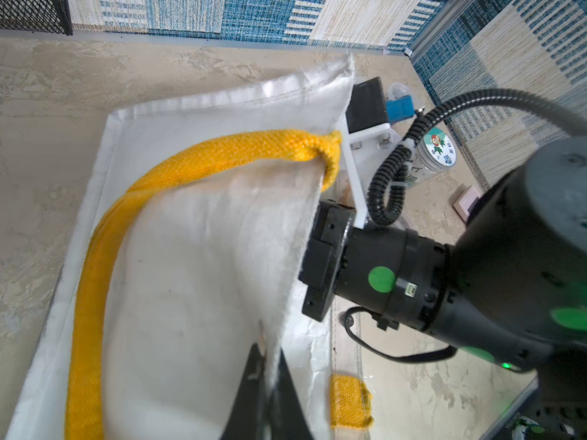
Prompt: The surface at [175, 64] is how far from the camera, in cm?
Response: 38.0 centimeters.

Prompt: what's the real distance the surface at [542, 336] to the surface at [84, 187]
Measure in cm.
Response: 40.2 centimeters.

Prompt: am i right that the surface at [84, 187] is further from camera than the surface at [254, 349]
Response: Yes.

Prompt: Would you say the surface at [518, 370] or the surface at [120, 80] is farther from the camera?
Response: The surface at [120, 80].

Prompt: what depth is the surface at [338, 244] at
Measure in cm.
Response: 14.1 centimeters.

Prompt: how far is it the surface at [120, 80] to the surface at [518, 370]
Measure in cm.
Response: 49.7 centimeters.

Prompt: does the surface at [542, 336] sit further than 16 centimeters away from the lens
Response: No.

